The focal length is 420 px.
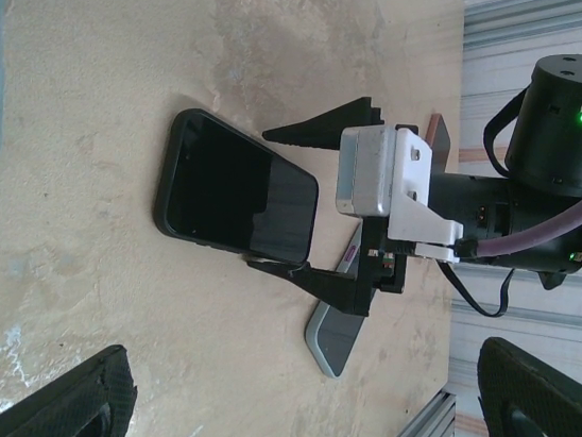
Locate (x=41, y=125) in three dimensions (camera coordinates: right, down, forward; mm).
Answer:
(-107, -40, 177)

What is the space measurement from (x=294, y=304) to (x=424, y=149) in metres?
0.181

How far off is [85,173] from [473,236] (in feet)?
0.685

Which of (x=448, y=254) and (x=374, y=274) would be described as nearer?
(x=448, y=254)

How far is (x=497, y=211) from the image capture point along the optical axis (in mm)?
235

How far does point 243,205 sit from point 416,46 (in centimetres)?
41.4

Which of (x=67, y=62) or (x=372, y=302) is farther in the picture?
(x=372, y=302)

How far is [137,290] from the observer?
0.717 ft

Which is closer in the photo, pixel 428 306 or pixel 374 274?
pixel 374 274

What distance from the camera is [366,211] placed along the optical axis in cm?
18.7

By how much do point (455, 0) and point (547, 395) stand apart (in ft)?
2.602

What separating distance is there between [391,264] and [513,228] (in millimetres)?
71

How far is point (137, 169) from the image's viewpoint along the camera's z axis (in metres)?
0.216

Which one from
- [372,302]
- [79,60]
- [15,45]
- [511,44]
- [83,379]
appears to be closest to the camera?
[83,379]

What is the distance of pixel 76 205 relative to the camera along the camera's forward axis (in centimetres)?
19.1

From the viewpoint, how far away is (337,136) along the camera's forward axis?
258mm

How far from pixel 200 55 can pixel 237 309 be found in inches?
6.46

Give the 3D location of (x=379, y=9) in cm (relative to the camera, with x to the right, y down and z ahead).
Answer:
(9.9, -23.2, 45.4)

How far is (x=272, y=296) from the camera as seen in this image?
0.314 meters

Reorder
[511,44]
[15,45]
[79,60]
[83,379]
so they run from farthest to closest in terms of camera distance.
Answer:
1. [511,44]
2. [79,60]
3. [15,45]
4. [83,379]

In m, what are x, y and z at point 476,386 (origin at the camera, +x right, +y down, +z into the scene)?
(0.356, 0.322, 0.783)

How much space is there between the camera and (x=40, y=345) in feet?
0.592

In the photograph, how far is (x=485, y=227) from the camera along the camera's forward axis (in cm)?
23.6
